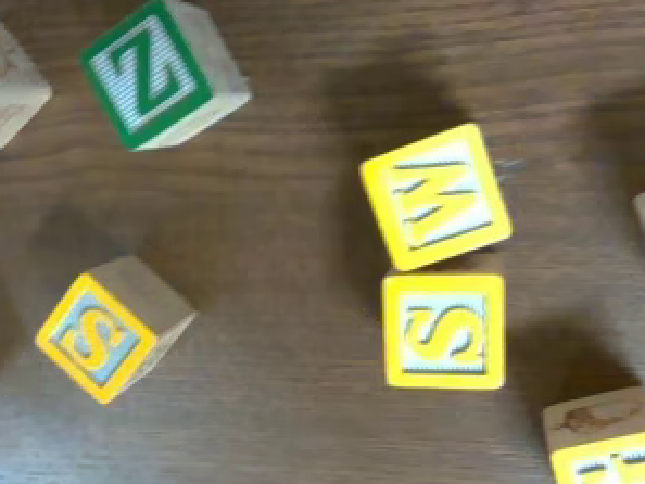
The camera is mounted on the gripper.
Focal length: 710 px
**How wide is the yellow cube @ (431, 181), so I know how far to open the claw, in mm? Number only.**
30

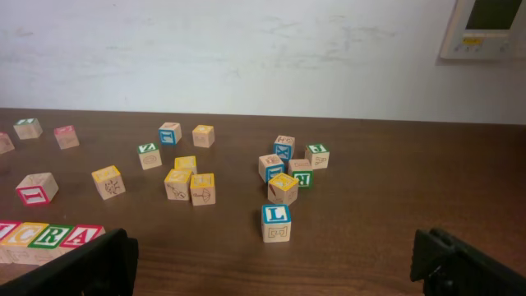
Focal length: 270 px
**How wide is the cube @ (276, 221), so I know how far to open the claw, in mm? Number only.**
33

